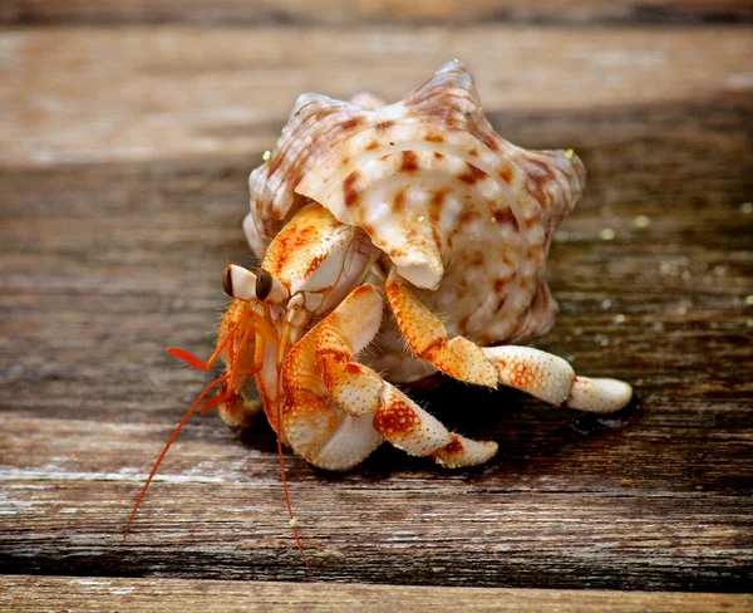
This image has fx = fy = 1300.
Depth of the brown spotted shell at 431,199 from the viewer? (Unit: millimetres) About 178 millimetres.
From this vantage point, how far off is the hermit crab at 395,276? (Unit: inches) About 7.1 inches.
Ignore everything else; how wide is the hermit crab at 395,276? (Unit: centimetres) About 5.9 centimetres.
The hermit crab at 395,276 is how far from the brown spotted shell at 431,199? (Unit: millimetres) About 12 millimetres.
